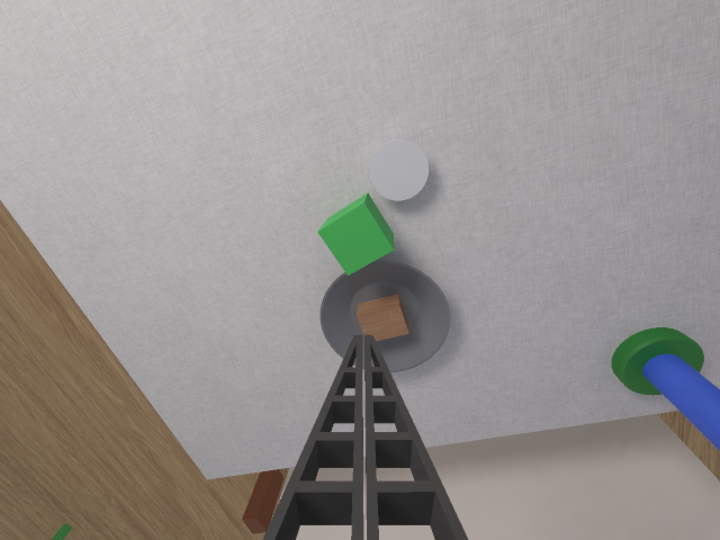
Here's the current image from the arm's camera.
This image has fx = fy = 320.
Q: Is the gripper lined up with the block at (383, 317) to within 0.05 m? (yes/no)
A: no
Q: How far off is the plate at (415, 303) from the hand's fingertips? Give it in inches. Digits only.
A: 9.7
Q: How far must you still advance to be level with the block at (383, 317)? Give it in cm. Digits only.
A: 18.6
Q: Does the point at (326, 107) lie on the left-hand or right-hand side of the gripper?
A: left
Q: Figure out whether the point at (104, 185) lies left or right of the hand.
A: left
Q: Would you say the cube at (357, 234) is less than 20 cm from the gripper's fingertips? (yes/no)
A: yes
